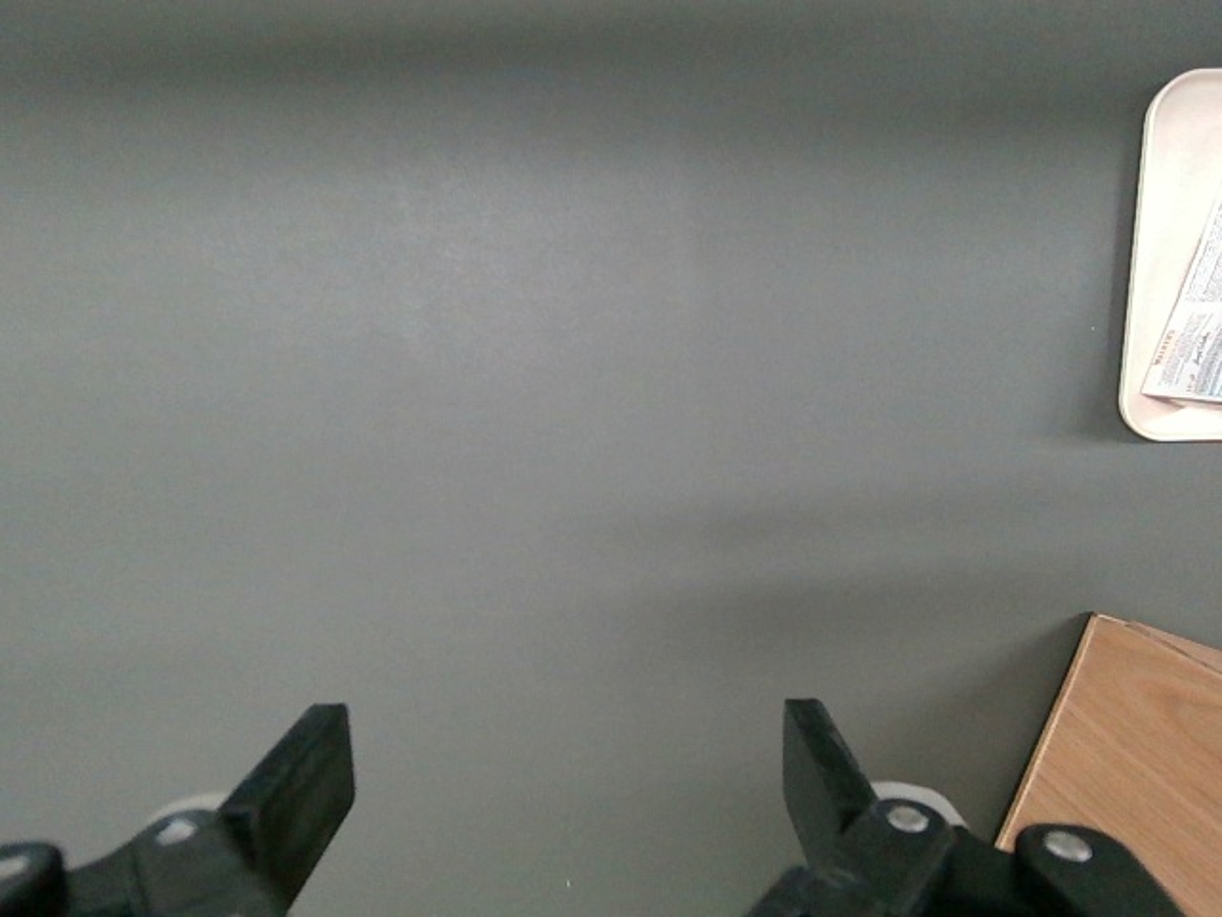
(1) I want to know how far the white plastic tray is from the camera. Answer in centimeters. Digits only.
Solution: 52.9
